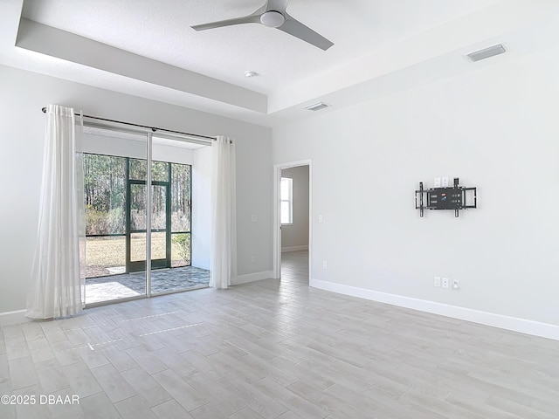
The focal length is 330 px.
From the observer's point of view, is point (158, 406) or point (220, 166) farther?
point (220, 166)

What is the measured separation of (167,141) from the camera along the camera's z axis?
205 inches

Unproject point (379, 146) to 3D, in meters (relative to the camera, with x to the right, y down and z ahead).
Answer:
(1.45, -0.92, 4.74)

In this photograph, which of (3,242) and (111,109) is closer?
(3,242)

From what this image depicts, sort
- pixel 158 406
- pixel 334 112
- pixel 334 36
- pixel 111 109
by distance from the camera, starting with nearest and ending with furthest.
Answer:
pixel 158 406 < pixel 334 36 < pixel 111 109 < pixel 334 112

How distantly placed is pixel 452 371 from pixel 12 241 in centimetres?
469

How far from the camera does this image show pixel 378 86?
4297 millimetres

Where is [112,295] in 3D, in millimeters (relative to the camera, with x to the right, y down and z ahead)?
(-2336, 1201, 4551)

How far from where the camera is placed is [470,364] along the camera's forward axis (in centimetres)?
271

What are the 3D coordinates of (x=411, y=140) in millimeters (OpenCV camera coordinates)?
(1784, -936, 4395)

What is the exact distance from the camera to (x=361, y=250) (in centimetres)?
496

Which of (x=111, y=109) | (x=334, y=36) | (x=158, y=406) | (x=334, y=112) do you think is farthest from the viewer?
(x=334, y=112)

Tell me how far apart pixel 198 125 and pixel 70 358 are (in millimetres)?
3733

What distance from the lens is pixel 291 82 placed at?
16.3ft

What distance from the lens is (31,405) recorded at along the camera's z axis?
2.13m

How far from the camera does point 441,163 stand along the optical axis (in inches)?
162

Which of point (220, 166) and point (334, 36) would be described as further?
point (220, 166)

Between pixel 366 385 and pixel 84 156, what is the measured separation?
4192 mm

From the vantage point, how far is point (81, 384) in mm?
2383

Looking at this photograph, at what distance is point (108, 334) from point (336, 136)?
414cm

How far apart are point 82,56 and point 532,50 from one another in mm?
4822

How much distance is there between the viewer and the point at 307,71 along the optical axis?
455 centimetres

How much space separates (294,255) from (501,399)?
759cm
